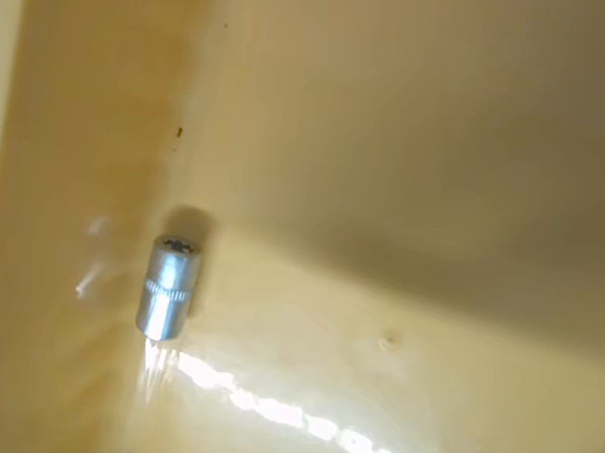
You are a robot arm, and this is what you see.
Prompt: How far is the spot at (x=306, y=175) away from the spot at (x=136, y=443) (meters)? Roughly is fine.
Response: 0.10 m.

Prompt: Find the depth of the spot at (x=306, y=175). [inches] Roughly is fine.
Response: 5 in.

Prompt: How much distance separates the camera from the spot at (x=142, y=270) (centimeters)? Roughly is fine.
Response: 15 cm.

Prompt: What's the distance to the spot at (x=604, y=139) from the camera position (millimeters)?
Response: 127 mm.

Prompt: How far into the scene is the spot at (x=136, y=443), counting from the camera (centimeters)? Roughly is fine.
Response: 16 cm.

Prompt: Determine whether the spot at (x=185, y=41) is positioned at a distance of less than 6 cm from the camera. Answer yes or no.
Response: No.

